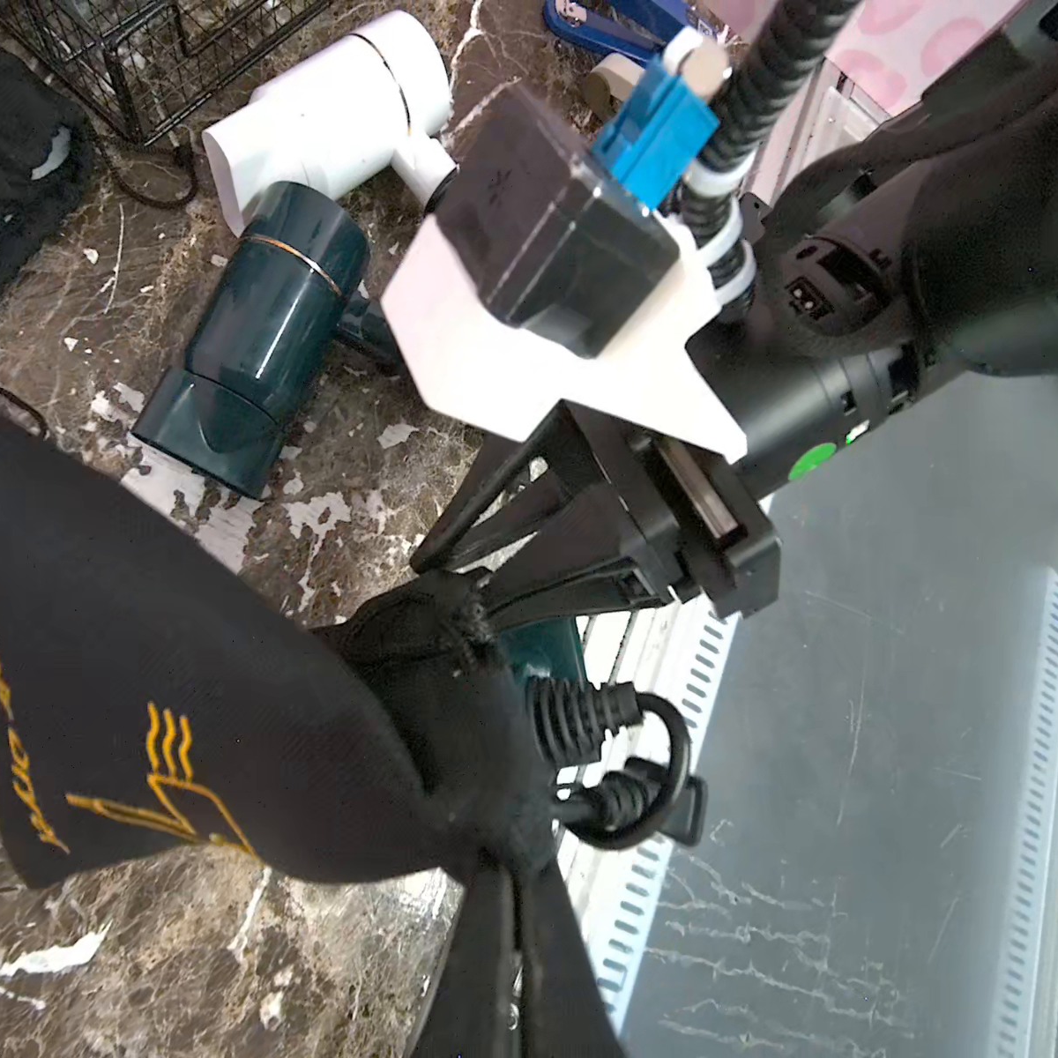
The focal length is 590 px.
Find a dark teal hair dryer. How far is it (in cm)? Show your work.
Position in the image: (225, 402)
Edge pixels: (211, 477), (352, 221)
Apparent size = sqrt((352 - 211)^2 + (477 - 221)^2) = 292 px
Real size: about 15.4 cm
Depth = focal length * real size / apparent size = 590 * 15.4 / 292 = 31.1 cm
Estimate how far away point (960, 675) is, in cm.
53.4
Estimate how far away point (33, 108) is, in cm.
31.9
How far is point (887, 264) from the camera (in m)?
0.153
